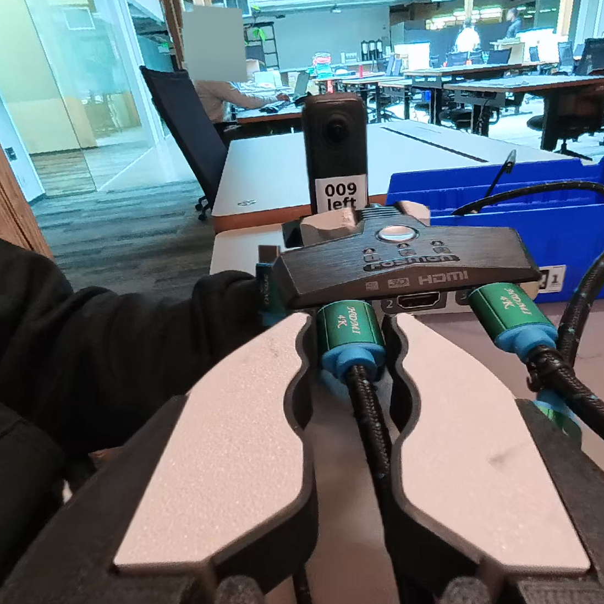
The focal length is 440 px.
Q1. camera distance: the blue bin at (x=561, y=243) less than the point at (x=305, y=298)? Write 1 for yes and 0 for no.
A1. 0

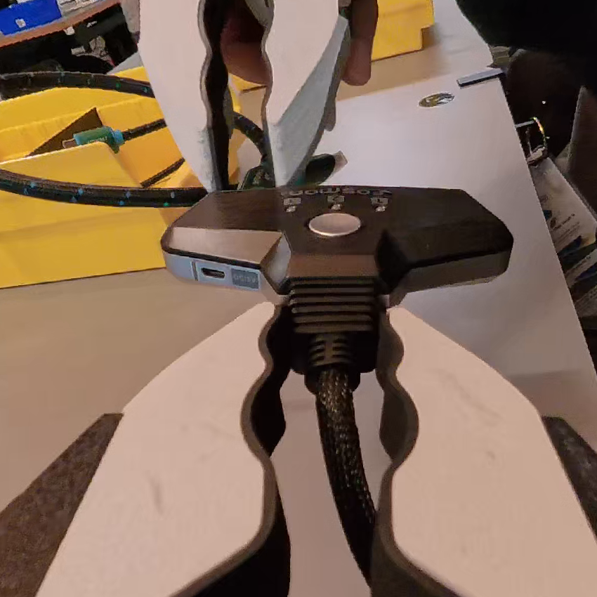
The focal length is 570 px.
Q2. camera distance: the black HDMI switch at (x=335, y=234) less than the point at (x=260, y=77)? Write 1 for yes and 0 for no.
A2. 1

